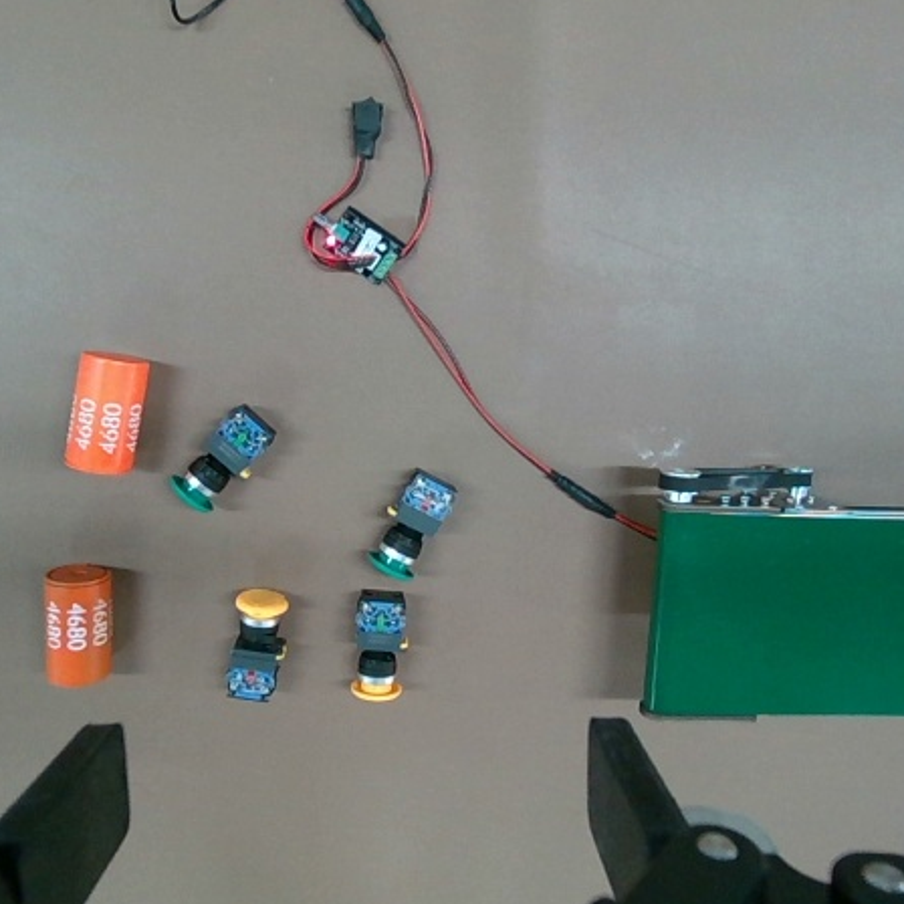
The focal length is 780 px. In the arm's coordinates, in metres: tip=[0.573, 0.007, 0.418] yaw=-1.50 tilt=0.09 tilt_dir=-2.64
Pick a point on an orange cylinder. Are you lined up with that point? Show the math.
Orange cylinder: pixel (111, 382)
Where the gripper would land: (377, 430)
Gap right in the image ~ -0.179 m
Gap up in the image ~ 0.044 m
Image right, in the arm's axes = (cos(yaw), sin(yaw)) = (cos(-1.50), sin(-1.50)) = (0.071, -0.997)
Image up, in the arm's axes = (-sin(yaw), cos(yaw)) = (0.997, 0.071)
Move = gap right * image right + gap up * image up = -0.179 * (0.071, -0.997) + 0.044 * (0.997, 0.071) = (0.031, 0.182) m
Goal = tip + move = (0.573, 0.007) + (0.031, 0.182) = (0.604, 0.189) m
Length of the move = sqrt(0.031**2 + 0.182**2) = 0.185 m
Lined up (within 0.02 m)? 0.185 >= 0.02, so no
